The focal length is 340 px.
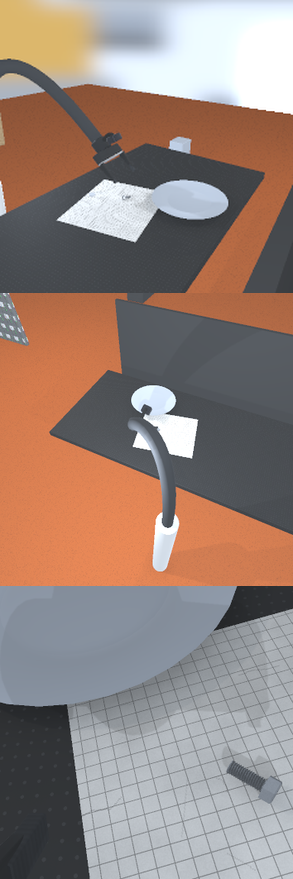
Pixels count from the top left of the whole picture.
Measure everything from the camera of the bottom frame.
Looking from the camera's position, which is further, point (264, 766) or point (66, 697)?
point (66, 697)

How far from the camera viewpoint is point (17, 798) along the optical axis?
20.2 centimetres

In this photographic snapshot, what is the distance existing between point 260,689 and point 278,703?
0.015 metres

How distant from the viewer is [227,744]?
7.73 inches

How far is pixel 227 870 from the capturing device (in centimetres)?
16.3

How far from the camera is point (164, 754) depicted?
200mm

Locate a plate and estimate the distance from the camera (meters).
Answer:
(76, 631), 0.259 meters

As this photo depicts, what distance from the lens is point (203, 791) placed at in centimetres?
18.5

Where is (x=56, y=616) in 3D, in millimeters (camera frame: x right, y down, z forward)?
(-71, -92, 271)

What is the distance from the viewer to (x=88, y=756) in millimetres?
208

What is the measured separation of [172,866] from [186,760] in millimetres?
58

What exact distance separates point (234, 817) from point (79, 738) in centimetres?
10.5

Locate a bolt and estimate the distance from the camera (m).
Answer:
(256, 781), 0.174 m

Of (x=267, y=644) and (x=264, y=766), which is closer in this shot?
(x=264, y=766)

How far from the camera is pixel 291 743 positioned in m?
0.190

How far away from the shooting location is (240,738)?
0.197 m

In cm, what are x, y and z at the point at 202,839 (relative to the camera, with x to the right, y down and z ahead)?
(2.9, 5.5, 17.3)
